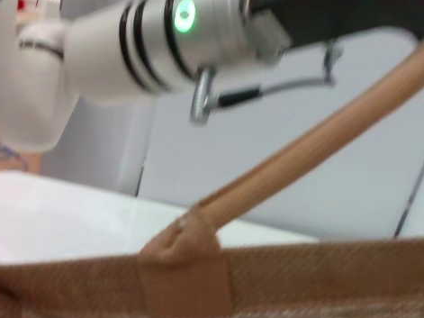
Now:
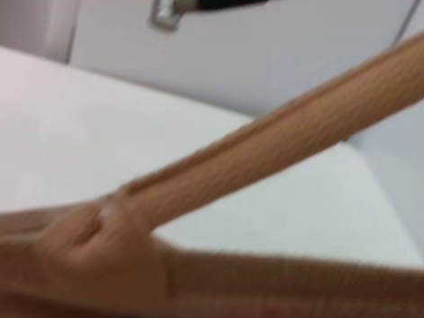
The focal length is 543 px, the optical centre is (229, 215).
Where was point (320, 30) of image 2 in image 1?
[349, 164]
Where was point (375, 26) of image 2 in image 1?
[398, 158]
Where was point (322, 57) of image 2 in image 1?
[352, 186]
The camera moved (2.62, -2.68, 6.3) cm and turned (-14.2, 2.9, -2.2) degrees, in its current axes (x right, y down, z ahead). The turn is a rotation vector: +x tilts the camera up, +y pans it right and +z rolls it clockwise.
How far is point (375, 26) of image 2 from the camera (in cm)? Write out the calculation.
Match in image 1: (398, 158)
Lens distortion: small
With the camera's turn undone = (398, 158) rotated by (14.2, -2.9, 2.2) degrees = (382, 24)
Disparity in x = 382 - 375 = 7 px, too small to triangulate
Depth by eye ≈ 74.9 cm
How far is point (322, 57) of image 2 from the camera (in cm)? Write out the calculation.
Match in image 1: (352, 186)
Lens distortion: small
With the camera's turn undone = (352, 186) rotated by (14.2, -2.9, 2.2) degrees = (332, 52)
Disparity in x = 332 - 322 = 10 px
Pixels from centre = 332 - 229 = 103 px
Depth = (focal length * move right - pixels from centre * move ahead) / disparity = (543 * 2.62 - 103 * 6.3) / 10 = (1422.66 - 648.9) / 10 = 773.76 / 10 = 77.4 cm
